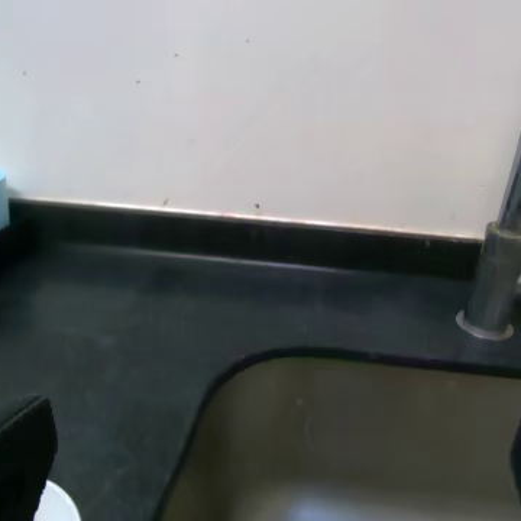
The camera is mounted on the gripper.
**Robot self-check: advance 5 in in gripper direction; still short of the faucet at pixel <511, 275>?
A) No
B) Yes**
B

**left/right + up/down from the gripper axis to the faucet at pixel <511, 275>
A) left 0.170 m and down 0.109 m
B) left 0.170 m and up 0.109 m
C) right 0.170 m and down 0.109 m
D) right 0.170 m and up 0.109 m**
C

